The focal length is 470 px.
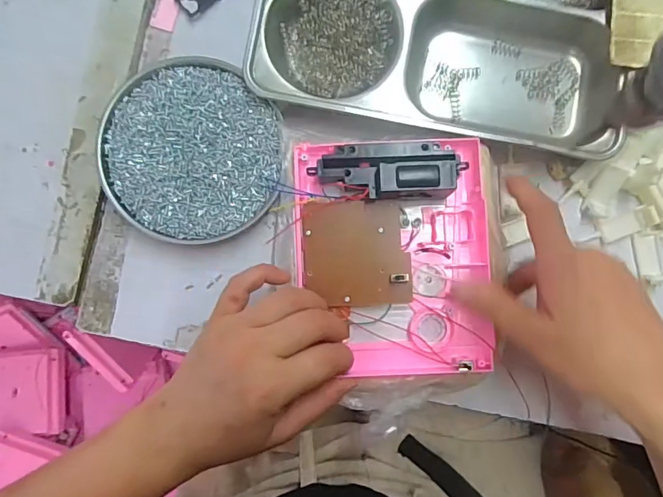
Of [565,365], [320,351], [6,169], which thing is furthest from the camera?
[6,169]

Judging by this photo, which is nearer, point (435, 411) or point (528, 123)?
point (528, 123)

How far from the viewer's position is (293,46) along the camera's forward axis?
364 mm

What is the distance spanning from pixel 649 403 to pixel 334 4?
1.083 ft

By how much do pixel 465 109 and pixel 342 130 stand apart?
10.5 cm

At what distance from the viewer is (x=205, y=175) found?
13.95 inches

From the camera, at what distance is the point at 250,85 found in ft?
1.109

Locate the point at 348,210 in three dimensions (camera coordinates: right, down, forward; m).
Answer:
(0.012, -0.027, 0.332)

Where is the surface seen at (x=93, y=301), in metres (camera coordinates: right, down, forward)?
(-0.181, 0.041, 0.369)

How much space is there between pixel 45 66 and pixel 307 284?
0.259 metres

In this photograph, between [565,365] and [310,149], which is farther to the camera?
[310,149]

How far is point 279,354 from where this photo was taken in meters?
0.278

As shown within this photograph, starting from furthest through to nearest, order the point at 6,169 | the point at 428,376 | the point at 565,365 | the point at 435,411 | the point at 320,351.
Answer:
the point at 435,411
the point at 6,169
the point at 428,376
the point at 320,351
the point at 565,365

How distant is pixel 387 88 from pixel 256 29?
103 millimetres

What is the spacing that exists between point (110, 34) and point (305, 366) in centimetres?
29.2

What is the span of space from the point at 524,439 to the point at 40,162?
48.6 centimetres

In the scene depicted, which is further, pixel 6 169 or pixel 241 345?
pixel 6 169

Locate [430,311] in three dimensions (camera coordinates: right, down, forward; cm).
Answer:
(7.0, 4.5, 33.0)

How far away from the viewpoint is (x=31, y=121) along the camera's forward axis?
0.365m

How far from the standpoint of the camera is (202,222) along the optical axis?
351 millimetres

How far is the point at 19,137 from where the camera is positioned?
1.199 feet

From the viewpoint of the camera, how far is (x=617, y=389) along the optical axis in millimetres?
245

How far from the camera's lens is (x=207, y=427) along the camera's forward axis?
276 mm
